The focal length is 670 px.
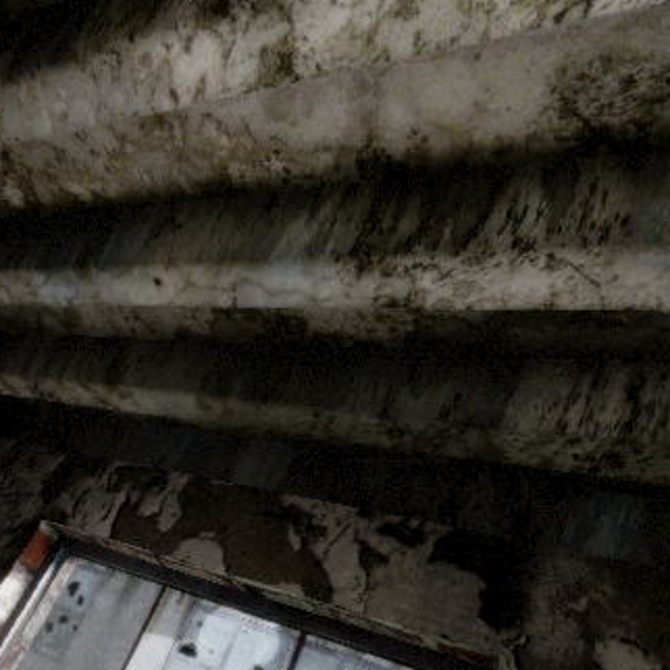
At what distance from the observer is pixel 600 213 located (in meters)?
1.20

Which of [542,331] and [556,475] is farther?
[556,475]

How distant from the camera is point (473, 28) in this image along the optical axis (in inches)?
38.4

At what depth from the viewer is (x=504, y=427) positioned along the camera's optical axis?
63.9 inches

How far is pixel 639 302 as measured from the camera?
1.25m

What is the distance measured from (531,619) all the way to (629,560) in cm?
29

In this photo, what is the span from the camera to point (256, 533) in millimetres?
2206

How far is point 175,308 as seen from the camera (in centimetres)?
199

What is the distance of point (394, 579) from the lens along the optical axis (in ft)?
6.51

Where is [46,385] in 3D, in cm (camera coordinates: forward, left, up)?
(233, 108, -19)

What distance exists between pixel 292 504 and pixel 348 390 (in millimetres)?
642

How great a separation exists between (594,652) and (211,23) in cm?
164

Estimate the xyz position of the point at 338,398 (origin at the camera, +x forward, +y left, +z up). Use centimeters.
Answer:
(180, 1, -17)

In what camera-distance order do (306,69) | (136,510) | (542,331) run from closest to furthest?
1. (306,69)
2. (542,331)
3. (136,510)

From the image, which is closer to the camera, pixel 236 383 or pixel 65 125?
pixel 65 125

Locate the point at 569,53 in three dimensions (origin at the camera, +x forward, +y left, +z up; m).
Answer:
(1.14, -0.35, 0.44)

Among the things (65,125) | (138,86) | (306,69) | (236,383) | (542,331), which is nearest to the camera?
(306,69)

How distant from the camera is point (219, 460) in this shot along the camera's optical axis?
8.02 feet

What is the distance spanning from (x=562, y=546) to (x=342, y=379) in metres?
0.74

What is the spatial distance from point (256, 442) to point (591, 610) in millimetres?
1134

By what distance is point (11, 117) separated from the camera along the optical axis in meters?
1.36

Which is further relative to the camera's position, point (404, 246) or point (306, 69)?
point (404, 246)

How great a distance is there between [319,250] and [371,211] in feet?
0.42
